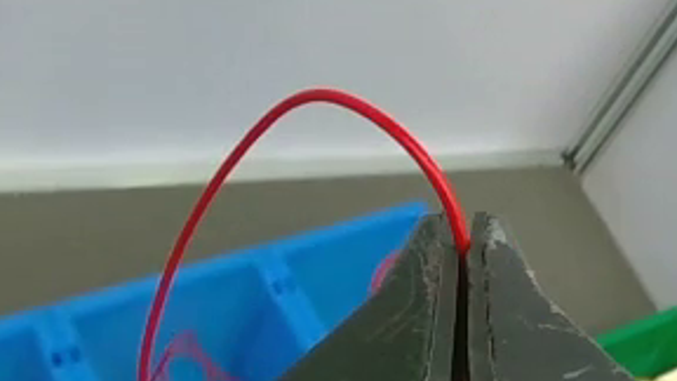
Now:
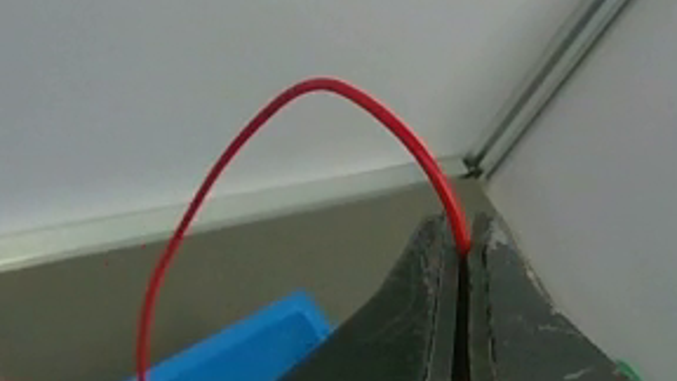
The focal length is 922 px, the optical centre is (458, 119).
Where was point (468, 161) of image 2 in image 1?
[565, 153]
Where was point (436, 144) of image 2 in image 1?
[528, 137]
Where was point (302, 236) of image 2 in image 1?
[420, 192]
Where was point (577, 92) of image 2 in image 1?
[657, 92]
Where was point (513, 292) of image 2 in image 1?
on the gripper
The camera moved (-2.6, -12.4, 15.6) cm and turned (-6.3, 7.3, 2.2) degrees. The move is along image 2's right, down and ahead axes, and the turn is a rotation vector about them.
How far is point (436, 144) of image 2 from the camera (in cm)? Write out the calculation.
In image 1: (528, 137)
Lens distortion: small
Without the rotation = (528, 137) rotated by (6.3, -7.3, -2.2) degrees = (409, 35)
Parallax in y = 35 - 144 = -109 px
Pixels from centre = 35 - 119 = -84 px
Depth = (focal length · move down - pixels from centre · move ahead) / parallax = (922 · (-12.4) - (-84) · 15.6) / (-109) = (-11432.8 - (-1310.4)) / (-109) = -10122.4 / (-109) = 92.9 cm
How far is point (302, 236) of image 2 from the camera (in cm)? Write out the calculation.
In image 1: (420, 192)
Lens distortion: small
Without the rotation = (420, 192) rotated by (6.3, -7.3, -2.2) degrees = (302, 94)
Parallax in y = 94 - 236 = -142 px
Pixels from centre = 94 - 119 = -25 px
Depth = (focal length · move down - pixels from centre · move ahead) / parallax = (922 · (-12.4) - (-25) · 15.6) / (-142) = (-11432.8 - (-390)) / (-142) = -11042.8 / (-142) = 77.8 cm
